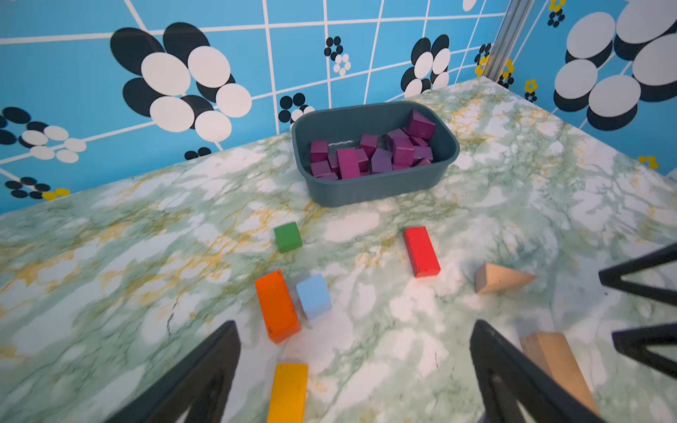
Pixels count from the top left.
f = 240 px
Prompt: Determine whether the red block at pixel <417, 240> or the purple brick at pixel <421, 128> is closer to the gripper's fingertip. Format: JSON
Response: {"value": "red block"}

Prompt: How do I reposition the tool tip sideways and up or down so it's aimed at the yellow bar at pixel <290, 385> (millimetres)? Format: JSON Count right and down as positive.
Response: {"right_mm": -54, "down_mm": 150}

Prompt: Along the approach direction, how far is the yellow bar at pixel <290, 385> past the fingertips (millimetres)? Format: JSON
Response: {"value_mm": 57}

